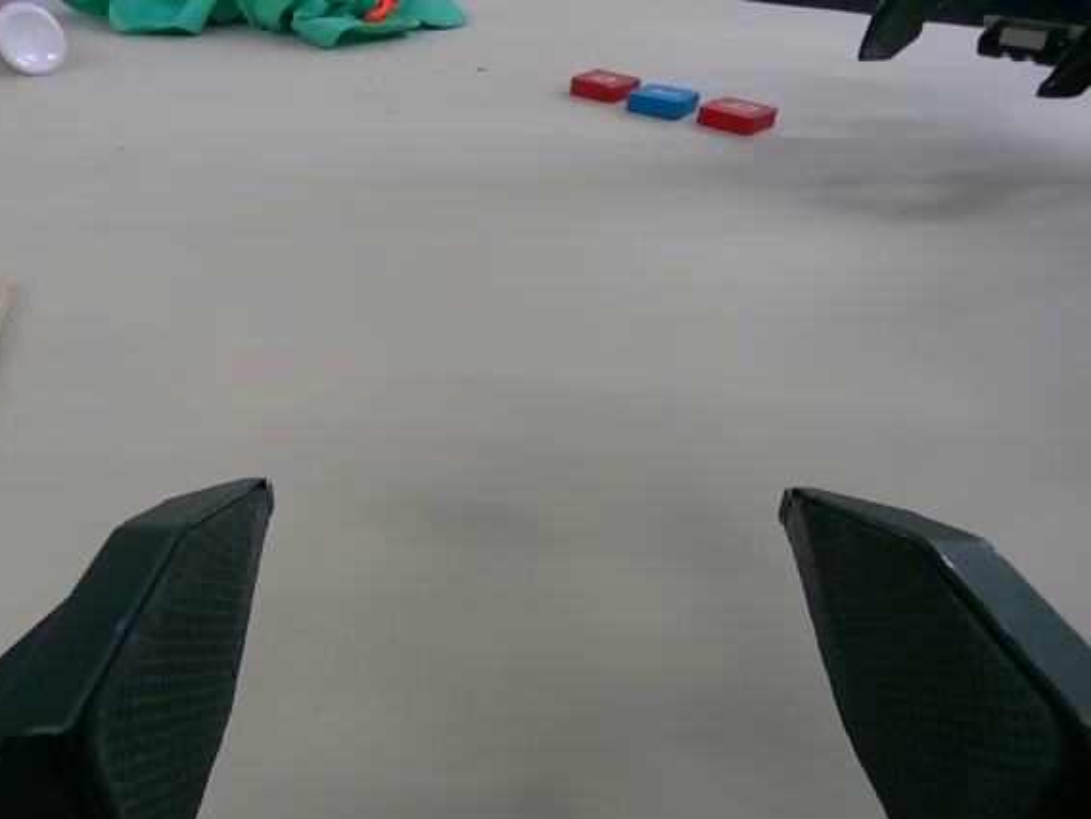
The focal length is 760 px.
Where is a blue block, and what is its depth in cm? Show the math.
Pixel: (654, 100)
Opposite edges: (630, 95), (694, 108)
Span in the image = √((694 - 630)² + (108 - 95)²) = 65 px
Actual span ≈ 3.3 cm
Distance = focal length · actual span / span in the image = 760 · 3.3 / 65 = 38.6 cm
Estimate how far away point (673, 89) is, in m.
0.384
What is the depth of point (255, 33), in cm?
51.1
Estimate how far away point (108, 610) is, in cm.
6.3
